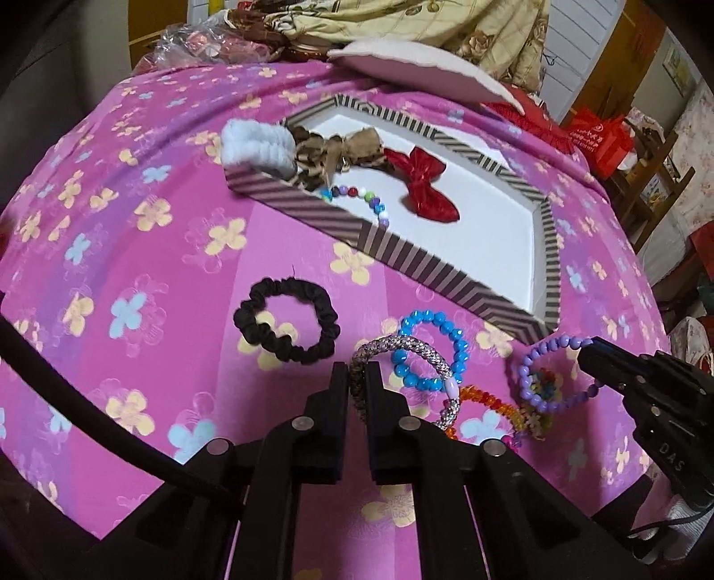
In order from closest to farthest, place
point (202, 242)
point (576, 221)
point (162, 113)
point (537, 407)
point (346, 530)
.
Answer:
point (346, 530) < point (537, 407) < point (202, 242) < point (162, 113) < point (576, 221)

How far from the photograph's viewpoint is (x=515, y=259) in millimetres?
266

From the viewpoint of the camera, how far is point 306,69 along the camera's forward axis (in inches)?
17.12

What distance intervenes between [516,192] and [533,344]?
22.2cm

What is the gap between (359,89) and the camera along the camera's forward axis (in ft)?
1.36

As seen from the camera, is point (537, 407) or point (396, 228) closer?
point (537, 407)

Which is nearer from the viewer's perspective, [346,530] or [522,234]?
[346,530]

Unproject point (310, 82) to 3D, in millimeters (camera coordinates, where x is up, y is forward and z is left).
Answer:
(423, 405, 91)

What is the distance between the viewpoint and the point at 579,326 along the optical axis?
24.7 cm

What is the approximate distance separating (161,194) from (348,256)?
0.20 m

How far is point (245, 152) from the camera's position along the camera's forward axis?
18.0 cm

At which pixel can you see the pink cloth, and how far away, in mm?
[133,250], 183 mm

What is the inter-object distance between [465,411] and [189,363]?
0.20 meters

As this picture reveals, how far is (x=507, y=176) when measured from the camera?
1.006 feet

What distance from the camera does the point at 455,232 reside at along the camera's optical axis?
26.2cm

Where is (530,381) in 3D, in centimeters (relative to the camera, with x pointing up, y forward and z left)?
(-6.7, 18.6, -14.2)

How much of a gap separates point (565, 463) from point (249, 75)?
2.612ft

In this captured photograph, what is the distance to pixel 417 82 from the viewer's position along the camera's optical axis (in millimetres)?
421
